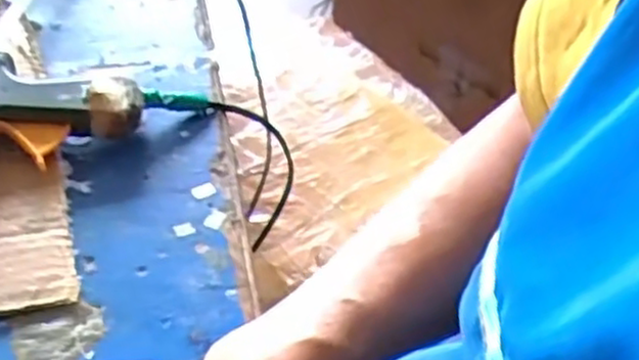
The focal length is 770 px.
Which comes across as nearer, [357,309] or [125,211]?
[357,309]

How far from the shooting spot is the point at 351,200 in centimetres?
70.0

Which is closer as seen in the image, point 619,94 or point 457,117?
point 619,94

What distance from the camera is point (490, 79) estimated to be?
1.311 m

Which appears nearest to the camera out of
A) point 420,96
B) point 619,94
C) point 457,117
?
point 619,94

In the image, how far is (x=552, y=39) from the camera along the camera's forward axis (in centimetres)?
32.3

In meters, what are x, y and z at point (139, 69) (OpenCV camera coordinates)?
(-0.114, -0.071, 0.485)

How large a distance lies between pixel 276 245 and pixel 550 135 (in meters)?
0.447

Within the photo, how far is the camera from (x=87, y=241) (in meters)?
0.377

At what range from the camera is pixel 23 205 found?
0.385 meters

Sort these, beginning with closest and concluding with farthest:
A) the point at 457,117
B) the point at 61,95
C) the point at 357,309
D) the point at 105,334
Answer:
the point at 357,309 → the point at 105,334 → the point at 61,95 → the point at 457,117

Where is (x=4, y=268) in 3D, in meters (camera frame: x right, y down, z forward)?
(-0.152, 0.042, 0.358)

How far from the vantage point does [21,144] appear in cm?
40.4

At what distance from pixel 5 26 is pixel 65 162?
14.3cm

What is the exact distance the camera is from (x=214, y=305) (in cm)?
35.9

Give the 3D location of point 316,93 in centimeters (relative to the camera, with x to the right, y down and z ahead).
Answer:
(-0.4, -8.9, 80.3)

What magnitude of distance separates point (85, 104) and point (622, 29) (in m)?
0.285

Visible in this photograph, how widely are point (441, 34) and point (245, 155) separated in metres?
0.580

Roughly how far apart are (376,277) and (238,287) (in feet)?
0.254

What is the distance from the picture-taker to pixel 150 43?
0.505m

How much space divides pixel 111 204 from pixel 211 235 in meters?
0.058

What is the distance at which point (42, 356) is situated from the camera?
1.086ft
